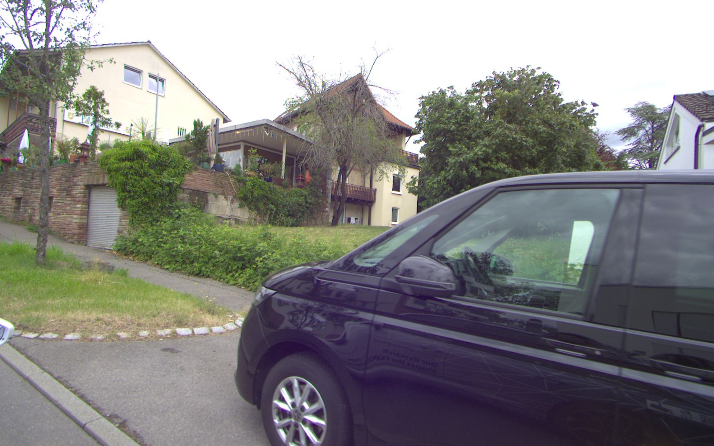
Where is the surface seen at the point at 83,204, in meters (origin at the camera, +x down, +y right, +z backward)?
(-0.94, -9.25, -12.36)

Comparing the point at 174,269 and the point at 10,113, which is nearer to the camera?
the point at 174,269

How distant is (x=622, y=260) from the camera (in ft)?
4.90

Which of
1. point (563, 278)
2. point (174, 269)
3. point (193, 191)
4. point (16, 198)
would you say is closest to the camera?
point (563, 278)

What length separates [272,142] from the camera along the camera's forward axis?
56.8ft

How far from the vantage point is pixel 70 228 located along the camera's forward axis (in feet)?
41.3

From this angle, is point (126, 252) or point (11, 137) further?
point (11, 137)

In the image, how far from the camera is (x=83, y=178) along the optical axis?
12463 millimetres

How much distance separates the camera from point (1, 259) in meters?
6.34

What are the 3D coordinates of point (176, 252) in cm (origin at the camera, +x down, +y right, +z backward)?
(47, -457, -920)

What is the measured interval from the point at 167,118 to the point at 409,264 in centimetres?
2805

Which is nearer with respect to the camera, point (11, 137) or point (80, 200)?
point (80, 200)

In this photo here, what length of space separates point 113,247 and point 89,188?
4.32 meters

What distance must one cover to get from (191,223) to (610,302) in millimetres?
10562

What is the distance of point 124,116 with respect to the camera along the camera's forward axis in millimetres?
23165

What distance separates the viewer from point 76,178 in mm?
12745

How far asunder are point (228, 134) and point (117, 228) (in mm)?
6593

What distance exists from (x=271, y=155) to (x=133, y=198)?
30.2ft

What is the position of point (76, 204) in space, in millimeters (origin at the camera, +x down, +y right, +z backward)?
(-923, -9594, -12494)

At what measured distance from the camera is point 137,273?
7.87 metres

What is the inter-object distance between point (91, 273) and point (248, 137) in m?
11.6

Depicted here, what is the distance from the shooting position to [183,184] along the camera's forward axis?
11820mm

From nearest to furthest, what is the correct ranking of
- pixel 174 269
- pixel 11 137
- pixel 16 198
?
pixel 174 269 < pixel 16 198 < pixel 11 137
